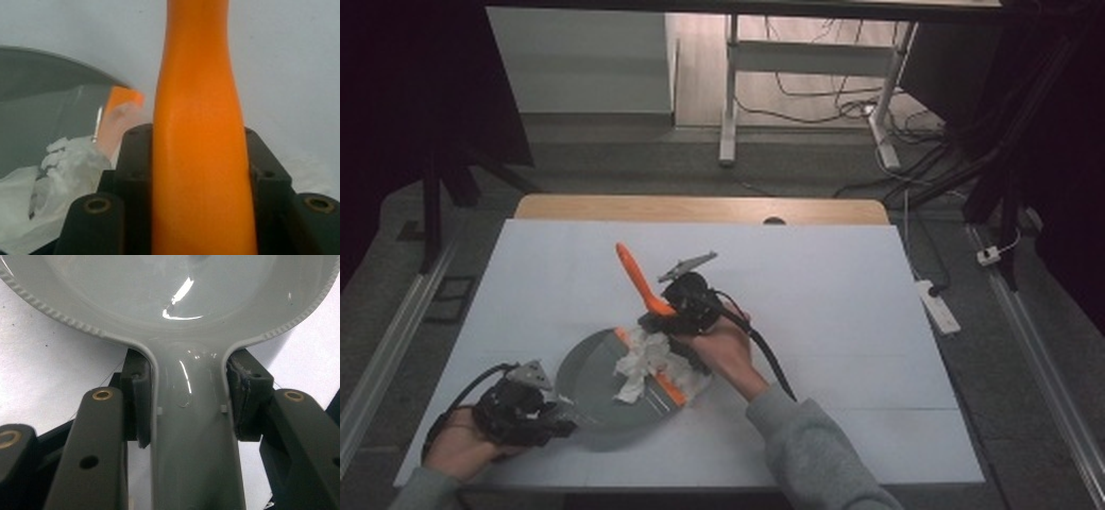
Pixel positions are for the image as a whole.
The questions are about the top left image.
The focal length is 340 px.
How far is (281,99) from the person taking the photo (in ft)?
0.554

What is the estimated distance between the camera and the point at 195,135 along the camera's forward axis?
0.268 ft

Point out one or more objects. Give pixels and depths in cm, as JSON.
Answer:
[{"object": "orange brush handle", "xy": [201, 179], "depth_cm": 7.7}]

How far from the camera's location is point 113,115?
0.561 feet

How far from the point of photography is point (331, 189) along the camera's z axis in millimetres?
147

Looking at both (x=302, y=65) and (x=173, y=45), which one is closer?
(x=173, y=45)

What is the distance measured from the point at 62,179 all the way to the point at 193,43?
0.333ft

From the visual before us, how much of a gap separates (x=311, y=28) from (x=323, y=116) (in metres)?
0.054

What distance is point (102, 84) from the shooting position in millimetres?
185

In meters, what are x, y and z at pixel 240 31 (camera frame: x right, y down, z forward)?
(0.039, -0.054, 0.191)

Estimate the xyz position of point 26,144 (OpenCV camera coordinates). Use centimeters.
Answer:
(-7.7, 0.9, 17.7)

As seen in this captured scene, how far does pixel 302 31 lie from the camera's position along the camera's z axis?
186mm

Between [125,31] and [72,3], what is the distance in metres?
0.048

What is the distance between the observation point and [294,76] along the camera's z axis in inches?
6.85

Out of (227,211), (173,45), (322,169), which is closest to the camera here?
(227,211)

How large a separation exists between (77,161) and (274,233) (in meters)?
0.110

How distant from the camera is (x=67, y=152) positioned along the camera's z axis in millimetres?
168

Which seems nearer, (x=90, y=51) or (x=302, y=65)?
(x=302, y=65)
